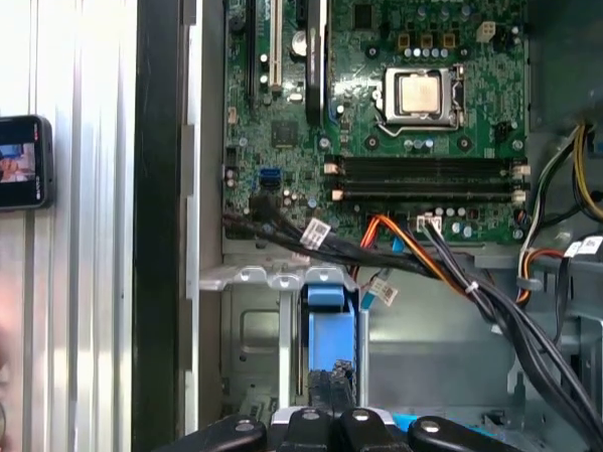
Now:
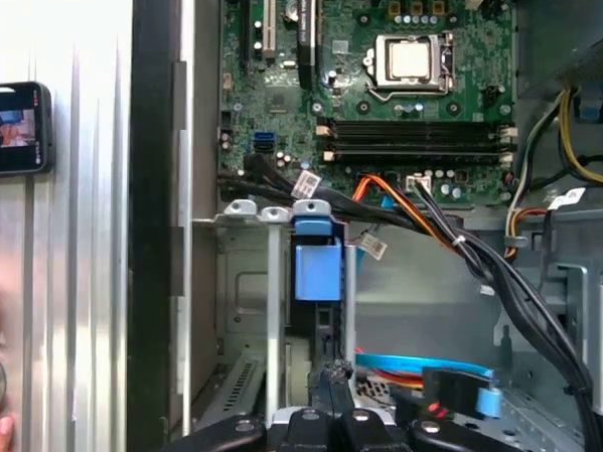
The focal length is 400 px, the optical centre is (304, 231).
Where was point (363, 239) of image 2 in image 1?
[373, 283]
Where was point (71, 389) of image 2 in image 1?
[73, 428]
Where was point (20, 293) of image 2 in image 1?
[20, 330]
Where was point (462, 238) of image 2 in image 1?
[475, 284]
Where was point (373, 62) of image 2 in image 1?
[382, 96]
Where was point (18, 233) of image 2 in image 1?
[18, 268]
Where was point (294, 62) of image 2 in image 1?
[301, 97]
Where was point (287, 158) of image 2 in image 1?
[294, 196]
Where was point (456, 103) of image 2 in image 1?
[467, 138]
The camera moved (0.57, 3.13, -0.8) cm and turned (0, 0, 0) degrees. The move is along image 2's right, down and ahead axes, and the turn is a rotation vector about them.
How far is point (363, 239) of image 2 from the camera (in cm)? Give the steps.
In image 1: (373, 283)
Lens distortion: small
Corrected for the turn = (373, 283) rotated by (0, 0, 0) degrees = (373, 283)
Shift in y = 283 - 239 = 44 px
Pixels from centre = 283 - 231 = 52 px
Depth = (focal length * move down - pixels from centre * move ahead) / shift = (400 * 3.13 - 52 * (-0.8)) / 44 = (1252 - (-41.6)) / 44 = 1293.6 / 44 = 29.4 cm
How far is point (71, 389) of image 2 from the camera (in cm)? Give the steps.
In image 1: (73, 428)
Lens distortion: small
Corrected for the turn = (73, 428) rotated by (0, 0, 0) degrees = (73, 428)
Shift in y = 428 - 389 = 39 px
Pixels from centre = 428 - 231 = 197 px
Depth = (focal length * move down - pixels from centre * move ahead) / shift = (400 * 3.13 - 197 * (-0.8)) / 39 = (1252 - (-157.6)) / 39 = 1409.6 / 39 = 36.1 cm
